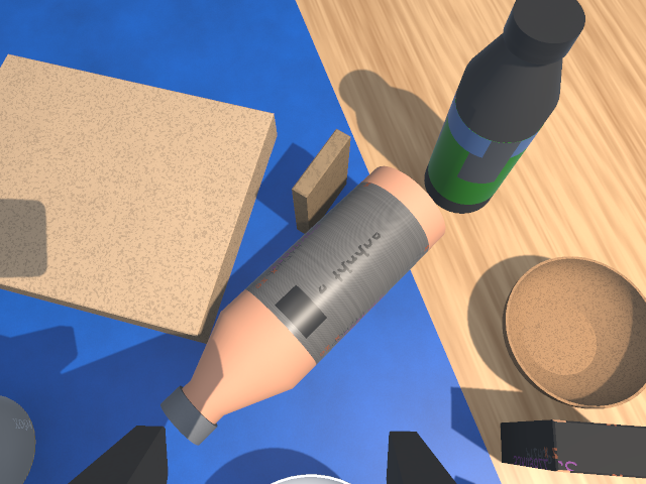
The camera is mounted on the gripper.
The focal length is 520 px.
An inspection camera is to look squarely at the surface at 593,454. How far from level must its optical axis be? roughly 90°
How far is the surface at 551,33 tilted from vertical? roughly 90°
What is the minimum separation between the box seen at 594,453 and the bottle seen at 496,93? roughly 134 millimeters
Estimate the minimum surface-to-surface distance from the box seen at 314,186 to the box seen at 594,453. roughly 162 millimeters
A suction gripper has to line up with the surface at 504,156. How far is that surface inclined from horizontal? roughly 90°
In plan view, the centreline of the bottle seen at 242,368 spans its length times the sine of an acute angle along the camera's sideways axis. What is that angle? roughly 45°
